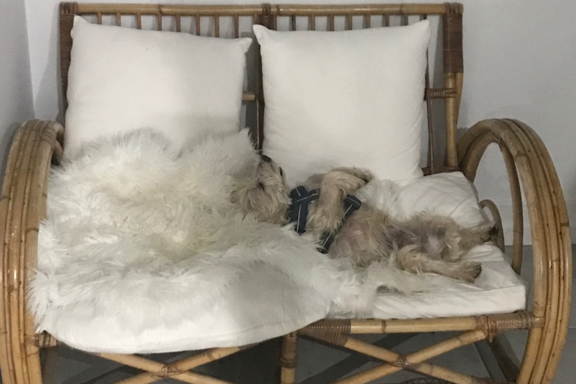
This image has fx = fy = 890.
Measured point to point, the navy blue harness at <304, 210> and the white throw pillow at <152, 83> are fifty-four centimetres apart.
The white throw pillow at <152, 83> sits two hundred thirty-four centimetres from the camera.
Measured from the camera, the navy blue harness at <304, 210> is two hundred eighteen centimetres away.
The estimate for the length of the white throw pillow at <152, 83> is forty-six centimetres.
From the image, the width of the navy blue harness at <304, 210> is estimated at fourteen centimetres.
